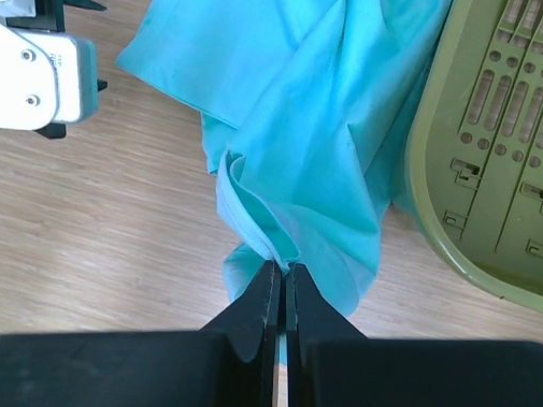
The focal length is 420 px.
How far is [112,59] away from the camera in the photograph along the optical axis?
412 millimetres

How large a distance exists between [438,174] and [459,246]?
0.065 meters

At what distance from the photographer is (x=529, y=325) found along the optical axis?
37.2 cm

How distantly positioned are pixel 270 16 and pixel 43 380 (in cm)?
41.3

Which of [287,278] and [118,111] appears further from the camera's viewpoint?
[118,111]

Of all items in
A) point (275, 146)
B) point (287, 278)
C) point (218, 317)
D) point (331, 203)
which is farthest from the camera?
point (275, 146)

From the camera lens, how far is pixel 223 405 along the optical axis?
1.63 inches

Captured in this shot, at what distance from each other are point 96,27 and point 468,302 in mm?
437

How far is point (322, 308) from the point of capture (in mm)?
96

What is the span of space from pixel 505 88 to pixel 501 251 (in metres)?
0.144

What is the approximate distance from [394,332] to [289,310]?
0.318m

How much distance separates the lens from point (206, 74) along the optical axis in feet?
1.309

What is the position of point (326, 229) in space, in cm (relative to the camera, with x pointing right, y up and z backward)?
(3.3, -1.6, -25.5)

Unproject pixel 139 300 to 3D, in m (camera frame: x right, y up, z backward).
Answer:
(-0.125, -0.092, -0.403)

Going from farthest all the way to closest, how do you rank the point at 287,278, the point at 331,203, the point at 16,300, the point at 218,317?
1. the point at 16,300
2. the point at 331,203
3. the point at 287,278
4. the point at 218,317

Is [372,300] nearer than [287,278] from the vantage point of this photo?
No

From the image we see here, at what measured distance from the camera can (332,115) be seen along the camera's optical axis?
1.146ft

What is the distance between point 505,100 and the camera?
14.30 inches

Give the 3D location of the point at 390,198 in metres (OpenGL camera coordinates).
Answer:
(0.106, 0.005, -0.370)

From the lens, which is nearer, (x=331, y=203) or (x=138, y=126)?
(x=331, y=203)

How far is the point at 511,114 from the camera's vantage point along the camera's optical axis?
14.27 inches

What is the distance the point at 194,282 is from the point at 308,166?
15.8 centimetres

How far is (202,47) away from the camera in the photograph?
0.405 meters
